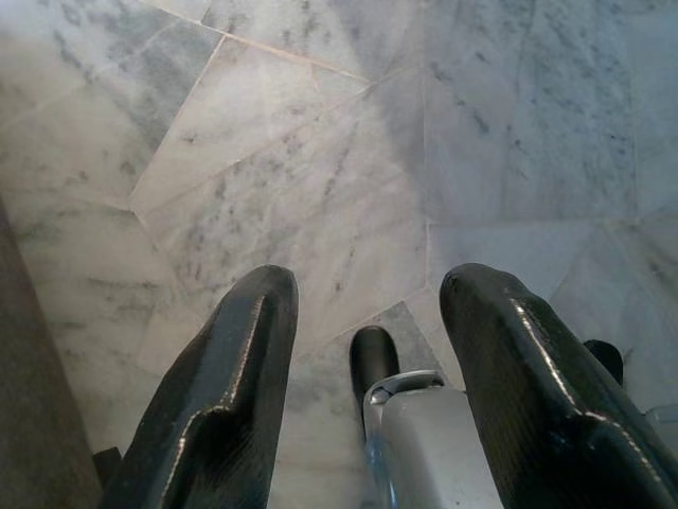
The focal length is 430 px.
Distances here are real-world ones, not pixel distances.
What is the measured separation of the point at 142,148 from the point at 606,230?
2.366 feet

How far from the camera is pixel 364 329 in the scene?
63.8cm

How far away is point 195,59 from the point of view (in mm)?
678

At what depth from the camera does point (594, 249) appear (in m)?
0.635

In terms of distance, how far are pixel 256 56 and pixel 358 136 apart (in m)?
0.205

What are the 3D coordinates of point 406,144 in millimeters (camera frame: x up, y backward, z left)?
(167, -658, -99)

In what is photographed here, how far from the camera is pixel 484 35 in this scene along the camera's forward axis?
66.4 cm

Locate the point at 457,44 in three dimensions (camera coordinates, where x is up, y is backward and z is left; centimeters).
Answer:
(32.6, -66.5, -18.0)

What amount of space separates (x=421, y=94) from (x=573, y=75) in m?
0.235

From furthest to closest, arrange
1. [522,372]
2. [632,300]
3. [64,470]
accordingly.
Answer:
[632,300]
[64,470]
[522,372]

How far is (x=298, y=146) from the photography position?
0.664 m

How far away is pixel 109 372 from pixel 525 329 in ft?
2.396

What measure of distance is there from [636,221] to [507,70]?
0.297 m

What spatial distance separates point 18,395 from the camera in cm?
48.9

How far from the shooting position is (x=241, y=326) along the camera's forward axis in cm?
7.0

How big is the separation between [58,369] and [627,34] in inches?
37.69

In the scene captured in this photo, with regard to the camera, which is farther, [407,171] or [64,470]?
[407,171]

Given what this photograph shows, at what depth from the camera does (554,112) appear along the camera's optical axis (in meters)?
0.651

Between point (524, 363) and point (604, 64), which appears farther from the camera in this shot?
point (604, 64)

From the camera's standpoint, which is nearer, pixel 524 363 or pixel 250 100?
pixel 524 363

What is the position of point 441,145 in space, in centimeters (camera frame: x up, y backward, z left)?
(16.5, -65.6, -15.2)

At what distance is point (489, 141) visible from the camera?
2.141 ft

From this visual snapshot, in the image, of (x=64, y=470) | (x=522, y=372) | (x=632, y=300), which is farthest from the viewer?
(x=632, y=300)
